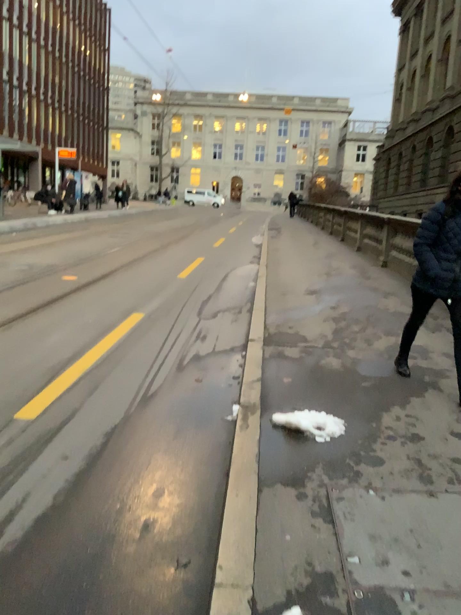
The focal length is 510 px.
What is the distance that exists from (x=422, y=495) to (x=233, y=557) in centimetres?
106

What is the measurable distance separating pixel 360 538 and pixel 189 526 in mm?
768

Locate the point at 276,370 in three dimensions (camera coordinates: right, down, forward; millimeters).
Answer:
(398, 591, 4367)

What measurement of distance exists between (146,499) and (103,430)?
83cm

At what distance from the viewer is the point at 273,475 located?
2701 millimetres

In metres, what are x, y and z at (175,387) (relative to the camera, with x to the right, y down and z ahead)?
(-0.44, 0.69, 4.11)

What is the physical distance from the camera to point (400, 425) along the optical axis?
3326 millimetres

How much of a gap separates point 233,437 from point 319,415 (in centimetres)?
63

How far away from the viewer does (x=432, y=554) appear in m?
2.13

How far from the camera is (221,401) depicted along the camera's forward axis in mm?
3865

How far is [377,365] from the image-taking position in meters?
4.48

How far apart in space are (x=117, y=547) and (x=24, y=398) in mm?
1861

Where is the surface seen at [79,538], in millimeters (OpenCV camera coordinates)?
(-664, 1048, 2258)

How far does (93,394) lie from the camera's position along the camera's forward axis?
3859 millimetres

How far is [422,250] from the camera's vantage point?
12.2 feet

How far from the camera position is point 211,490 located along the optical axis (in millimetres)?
2676

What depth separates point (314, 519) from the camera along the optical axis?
234cm

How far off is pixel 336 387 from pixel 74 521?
2.25 metres
